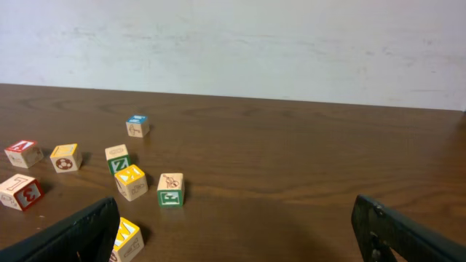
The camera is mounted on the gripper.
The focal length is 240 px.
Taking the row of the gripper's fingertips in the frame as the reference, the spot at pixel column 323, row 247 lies below it.
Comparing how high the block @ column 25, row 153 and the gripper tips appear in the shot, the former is higher.
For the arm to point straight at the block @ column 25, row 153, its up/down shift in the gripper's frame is 103mm down.
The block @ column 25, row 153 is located 391mm from the end effector's fingertips.
